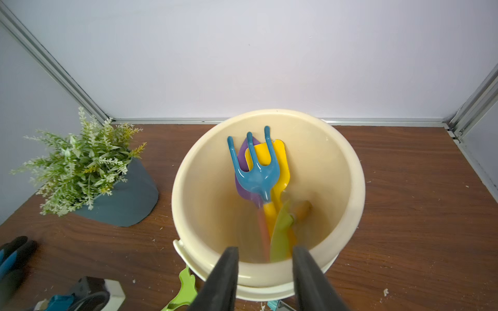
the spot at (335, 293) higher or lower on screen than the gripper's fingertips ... lower
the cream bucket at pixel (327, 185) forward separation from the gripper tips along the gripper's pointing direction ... 5.3 inches
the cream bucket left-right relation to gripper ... right
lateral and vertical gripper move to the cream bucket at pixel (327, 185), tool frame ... 3.7 inches right; 2.0 inches down
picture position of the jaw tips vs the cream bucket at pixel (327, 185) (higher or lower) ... lower
